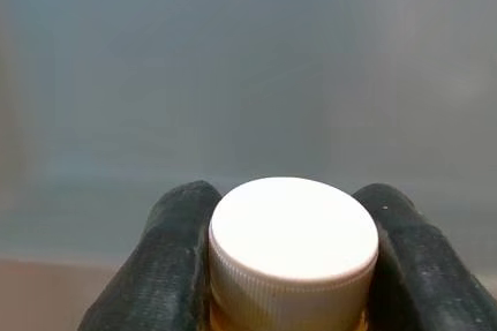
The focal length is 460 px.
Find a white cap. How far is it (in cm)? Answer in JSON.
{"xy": [293, 242], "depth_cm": 7.3}
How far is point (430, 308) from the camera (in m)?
0.061
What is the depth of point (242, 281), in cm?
7.0
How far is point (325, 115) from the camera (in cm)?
21.1
